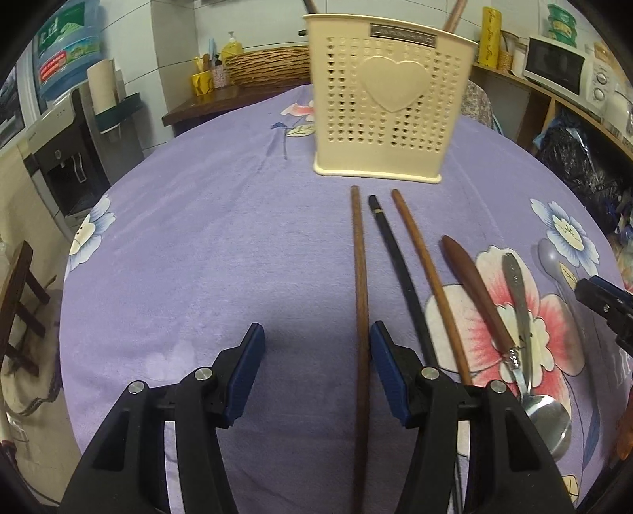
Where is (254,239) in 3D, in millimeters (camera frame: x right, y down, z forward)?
(-44, -18, 168)

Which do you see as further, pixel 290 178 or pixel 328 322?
pixel 290 178

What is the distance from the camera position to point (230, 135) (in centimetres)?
30.5

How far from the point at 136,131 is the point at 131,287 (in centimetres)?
88.1

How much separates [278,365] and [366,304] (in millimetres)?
59

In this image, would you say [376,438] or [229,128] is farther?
[229,128]

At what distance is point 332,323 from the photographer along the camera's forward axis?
128 millimetres

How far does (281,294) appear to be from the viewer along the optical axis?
0.460ft

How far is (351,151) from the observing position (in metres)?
0.203

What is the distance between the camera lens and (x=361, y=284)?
14.3 cm

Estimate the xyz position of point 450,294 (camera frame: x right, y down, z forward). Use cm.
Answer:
(8.4, 1.9, 13.7)

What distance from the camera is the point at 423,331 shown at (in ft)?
0.404

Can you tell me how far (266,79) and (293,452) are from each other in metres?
0.829

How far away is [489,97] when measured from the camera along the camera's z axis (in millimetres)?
809

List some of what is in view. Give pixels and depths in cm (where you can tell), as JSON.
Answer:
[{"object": "wooden-handled utensil", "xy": [474, 288], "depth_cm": 13.1}, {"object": "water dispenser", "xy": [67, 157]}, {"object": "wicker basket", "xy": [269, 68], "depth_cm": 53.8}, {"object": "cream perforated utensil holder", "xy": [390, 106], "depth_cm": 16.2}, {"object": "metal spoon", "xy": [518, 300], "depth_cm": 12.6}]

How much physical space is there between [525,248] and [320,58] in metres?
0.237

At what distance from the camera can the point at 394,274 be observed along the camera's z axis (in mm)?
149

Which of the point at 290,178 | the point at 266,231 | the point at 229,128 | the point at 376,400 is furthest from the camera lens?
the point at 229,128
